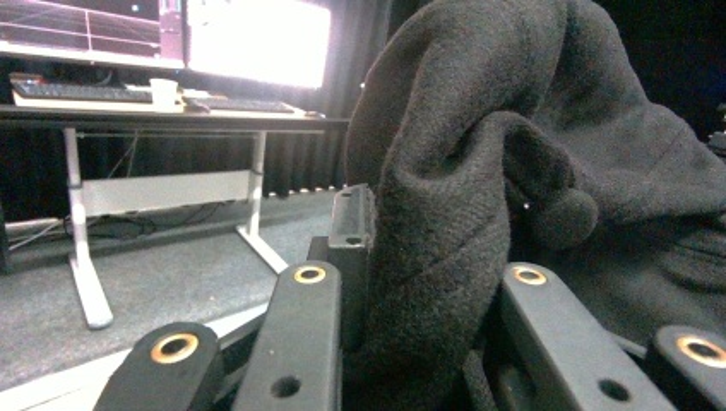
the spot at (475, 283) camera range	0.07m
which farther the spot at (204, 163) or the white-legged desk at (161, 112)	the spot at (204, 163)
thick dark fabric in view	yes
